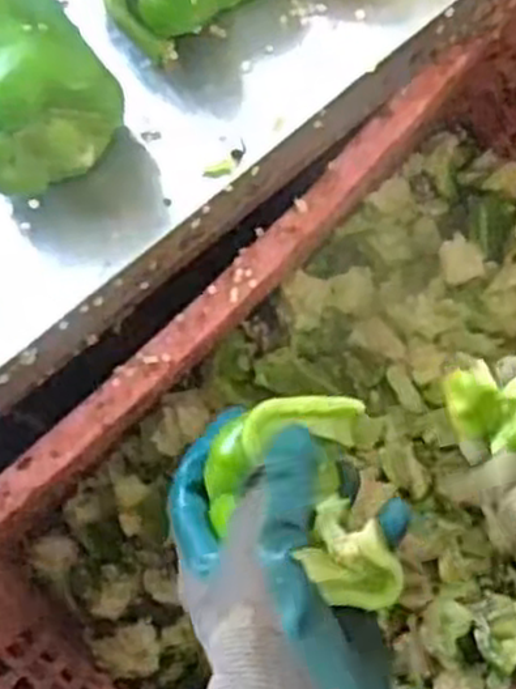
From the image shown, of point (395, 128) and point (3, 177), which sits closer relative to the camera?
point (3, 177)

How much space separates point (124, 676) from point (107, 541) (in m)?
0.091

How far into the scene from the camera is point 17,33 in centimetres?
38.7

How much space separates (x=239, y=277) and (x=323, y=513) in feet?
0.414

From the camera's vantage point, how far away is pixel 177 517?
421 mm

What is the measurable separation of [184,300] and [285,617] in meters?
0.188

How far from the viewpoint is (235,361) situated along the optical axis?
2.136 ft

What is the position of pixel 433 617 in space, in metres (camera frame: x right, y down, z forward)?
(0.117, 0.183, 0.632)

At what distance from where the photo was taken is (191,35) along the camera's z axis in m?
0.452

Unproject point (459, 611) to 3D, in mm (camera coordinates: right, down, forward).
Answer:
(135, 179, 632)

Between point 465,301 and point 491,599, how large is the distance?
0.210 meters

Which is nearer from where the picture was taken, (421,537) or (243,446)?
(243,446)

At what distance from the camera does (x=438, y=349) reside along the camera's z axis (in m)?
0.666

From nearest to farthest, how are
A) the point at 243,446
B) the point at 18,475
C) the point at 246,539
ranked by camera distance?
the point at 246,539
the point at 243,446
the point at 18,475

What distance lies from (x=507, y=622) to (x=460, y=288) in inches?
9.25

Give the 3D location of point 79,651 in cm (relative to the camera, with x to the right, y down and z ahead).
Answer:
(-11.8, 20.4, 64.4)

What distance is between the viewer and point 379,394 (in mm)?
663

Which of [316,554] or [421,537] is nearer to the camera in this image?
[316,554]

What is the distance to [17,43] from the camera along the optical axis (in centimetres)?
38.1

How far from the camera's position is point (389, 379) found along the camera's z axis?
2.172ft

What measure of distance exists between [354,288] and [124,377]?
0.861 ft

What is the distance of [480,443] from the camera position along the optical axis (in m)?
0.426

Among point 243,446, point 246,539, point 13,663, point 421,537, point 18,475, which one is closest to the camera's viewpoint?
point 246,539
